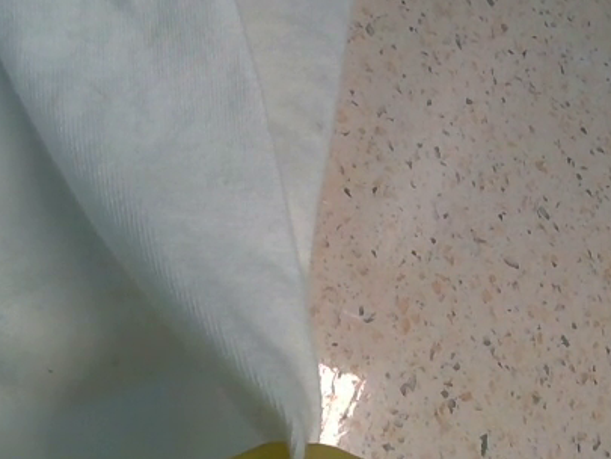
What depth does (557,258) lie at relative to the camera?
188mm

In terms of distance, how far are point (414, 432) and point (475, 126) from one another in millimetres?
96

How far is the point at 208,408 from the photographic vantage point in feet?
0.376

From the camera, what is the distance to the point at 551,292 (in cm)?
18.1

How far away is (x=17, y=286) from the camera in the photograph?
10.4cm

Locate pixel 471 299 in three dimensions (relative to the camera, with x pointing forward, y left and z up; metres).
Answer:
(0.163, -0.046, -0.020)

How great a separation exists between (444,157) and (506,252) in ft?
0.111

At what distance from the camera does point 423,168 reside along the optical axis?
6.60 inches

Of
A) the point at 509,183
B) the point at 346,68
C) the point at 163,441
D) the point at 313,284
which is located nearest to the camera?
the point at 163,441

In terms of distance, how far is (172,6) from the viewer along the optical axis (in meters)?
0.124

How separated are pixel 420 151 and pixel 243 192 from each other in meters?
0.067

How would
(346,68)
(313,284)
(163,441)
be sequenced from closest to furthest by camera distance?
1. (163,441)
2. (313,284)
3. (346,68)

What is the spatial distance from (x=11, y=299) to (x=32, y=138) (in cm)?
3.2

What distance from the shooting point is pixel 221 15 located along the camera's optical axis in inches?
5.18

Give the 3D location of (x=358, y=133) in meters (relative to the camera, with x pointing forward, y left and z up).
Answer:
(0.159, -0.014, 0.025)

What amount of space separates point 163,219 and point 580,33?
0.198 metres

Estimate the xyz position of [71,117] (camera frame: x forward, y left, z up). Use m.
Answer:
(0.107, 0.043, 0.021)

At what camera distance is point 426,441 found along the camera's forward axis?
0.464 ft

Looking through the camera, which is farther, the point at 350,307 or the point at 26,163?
the point at 350,307

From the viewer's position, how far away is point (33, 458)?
9.7cm

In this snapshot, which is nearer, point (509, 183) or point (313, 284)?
point (313, 284)

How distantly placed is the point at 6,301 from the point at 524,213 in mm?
148

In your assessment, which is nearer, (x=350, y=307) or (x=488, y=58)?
(x=350, y=307)
